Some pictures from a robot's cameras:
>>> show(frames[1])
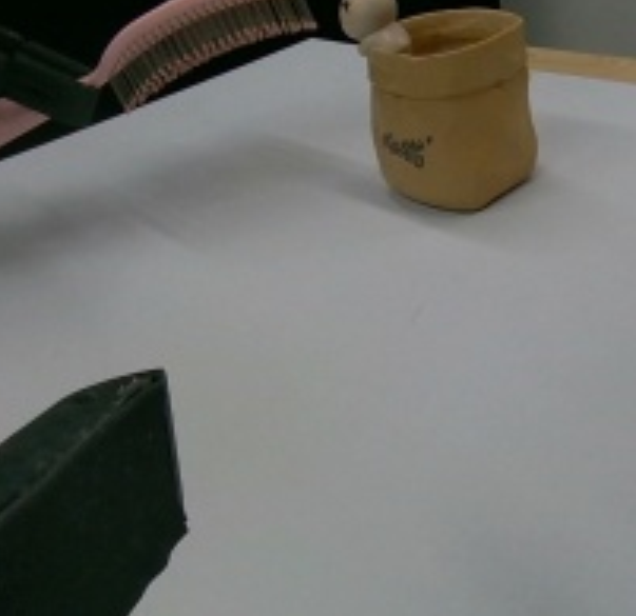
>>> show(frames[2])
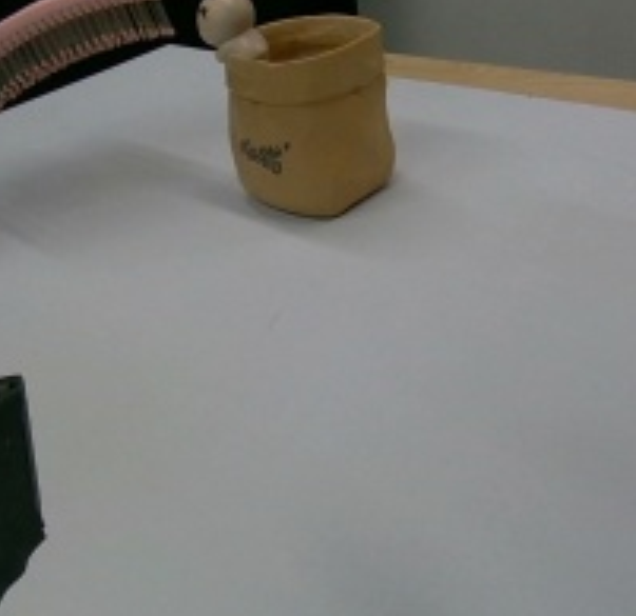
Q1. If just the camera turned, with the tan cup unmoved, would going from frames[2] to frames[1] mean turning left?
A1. Yes

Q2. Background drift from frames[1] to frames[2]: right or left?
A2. Left

